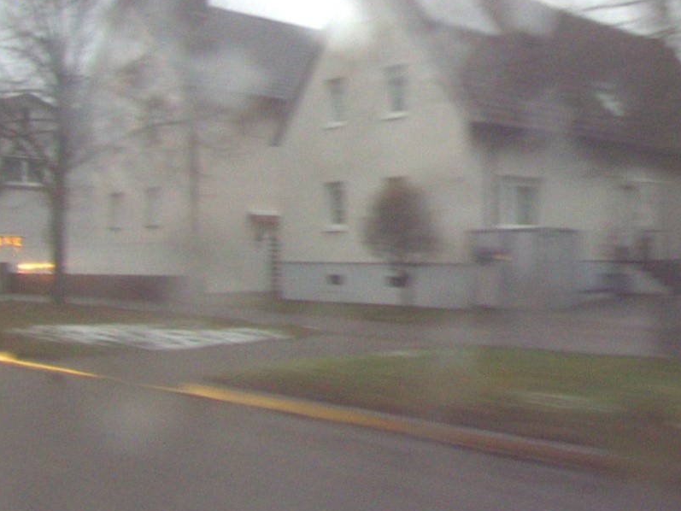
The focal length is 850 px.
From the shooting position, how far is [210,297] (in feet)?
88.2

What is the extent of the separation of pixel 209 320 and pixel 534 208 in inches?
353

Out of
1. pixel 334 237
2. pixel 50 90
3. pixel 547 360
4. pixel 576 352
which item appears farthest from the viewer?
pixel 334 237

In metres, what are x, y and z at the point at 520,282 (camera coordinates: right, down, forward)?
(4.08, 0.60, 18.93)

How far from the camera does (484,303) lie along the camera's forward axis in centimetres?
2004

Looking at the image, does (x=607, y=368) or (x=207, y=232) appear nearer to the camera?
(x=607, y=368)

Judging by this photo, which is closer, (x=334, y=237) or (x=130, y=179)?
(x=334, y=237)

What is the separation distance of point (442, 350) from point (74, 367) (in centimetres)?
507

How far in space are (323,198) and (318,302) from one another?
9.31 feet

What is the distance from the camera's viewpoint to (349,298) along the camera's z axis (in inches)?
933

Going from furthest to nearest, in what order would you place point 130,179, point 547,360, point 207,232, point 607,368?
point 130,179 → point 207,232 → point 547,360 → point 607,368

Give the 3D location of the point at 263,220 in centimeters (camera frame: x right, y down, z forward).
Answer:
(-256, -118, 3100)

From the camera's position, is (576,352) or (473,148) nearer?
(576,352)

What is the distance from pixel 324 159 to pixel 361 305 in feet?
14.9

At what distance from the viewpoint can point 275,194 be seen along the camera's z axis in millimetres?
31272

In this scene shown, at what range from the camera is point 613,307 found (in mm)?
18644

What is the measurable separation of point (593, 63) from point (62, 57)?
16.4m

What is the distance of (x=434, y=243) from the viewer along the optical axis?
19.0 meters

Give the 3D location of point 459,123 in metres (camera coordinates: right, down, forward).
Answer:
(2.87, -3.11, 20.41)

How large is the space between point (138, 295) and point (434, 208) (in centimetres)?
1256

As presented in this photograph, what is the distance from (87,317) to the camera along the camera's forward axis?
63.1 feet

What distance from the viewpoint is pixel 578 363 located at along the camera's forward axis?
360 inches

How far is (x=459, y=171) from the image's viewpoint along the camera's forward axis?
20.4 m
